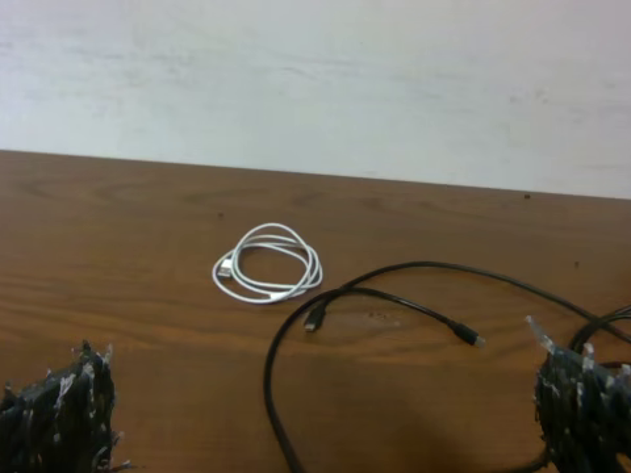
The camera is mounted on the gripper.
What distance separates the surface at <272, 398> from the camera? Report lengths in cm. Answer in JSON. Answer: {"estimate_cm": 28.8}
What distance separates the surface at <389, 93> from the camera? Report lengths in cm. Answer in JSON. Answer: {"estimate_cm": 56.3}
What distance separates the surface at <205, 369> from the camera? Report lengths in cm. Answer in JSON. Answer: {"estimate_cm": 30.5}
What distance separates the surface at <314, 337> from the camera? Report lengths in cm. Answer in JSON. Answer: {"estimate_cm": 34.2}
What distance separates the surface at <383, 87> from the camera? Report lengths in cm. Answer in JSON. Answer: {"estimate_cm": 55.9}
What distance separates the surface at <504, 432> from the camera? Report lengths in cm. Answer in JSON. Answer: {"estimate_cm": 28.1}
